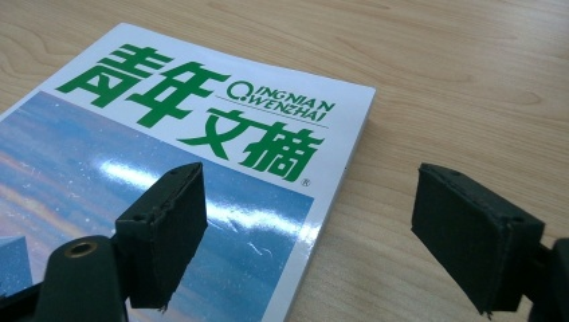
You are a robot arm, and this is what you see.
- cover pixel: (203, 134)
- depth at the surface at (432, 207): 8.6 cm
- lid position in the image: No lid in view
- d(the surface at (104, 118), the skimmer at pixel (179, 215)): No skimmer in view
